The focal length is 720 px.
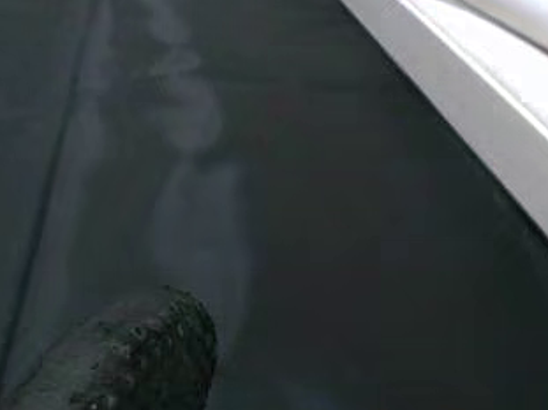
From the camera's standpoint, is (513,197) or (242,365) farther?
(513,197)

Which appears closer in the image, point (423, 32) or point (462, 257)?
point (462, 257)

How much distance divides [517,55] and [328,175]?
106 millimetres

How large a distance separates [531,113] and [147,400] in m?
0.240

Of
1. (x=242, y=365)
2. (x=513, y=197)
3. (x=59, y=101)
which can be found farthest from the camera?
(x=59, y=101)

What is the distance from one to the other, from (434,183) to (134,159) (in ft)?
0.439

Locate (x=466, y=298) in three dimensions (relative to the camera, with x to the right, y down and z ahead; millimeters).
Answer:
(65, 32, 235)

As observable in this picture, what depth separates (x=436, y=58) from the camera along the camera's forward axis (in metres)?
0.338

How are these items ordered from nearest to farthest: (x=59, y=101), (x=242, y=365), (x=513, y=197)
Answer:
1. (x=242, y=365)
2. (x=513, y=197)
3. (x=59, y=101)

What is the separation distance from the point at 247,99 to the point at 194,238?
124 millimetres

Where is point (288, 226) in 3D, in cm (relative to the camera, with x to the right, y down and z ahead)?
(0.6, 0.8, 27.9)

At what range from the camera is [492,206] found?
0.279 meters

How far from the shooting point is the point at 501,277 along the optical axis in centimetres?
24.2

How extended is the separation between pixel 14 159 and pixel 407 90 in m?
0.193

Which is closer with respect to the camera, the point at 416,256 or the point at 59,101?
the point at 416,256

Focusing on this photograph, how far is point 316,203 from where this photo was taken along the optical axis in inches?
11.46

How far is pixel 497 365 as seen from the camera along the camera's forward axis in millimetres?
209

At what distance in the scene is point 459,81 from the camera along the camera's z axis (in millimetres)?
317

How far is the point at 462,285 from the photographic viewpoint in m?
0.240

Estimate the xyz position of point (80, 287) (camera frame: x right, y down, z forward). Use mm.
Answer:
(-66, 29, 258)

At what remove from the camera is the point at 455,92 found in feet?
1.049

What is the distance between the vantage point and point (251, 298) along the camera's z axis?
0.806ft

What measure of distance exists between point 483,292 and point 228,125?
166 millimetres
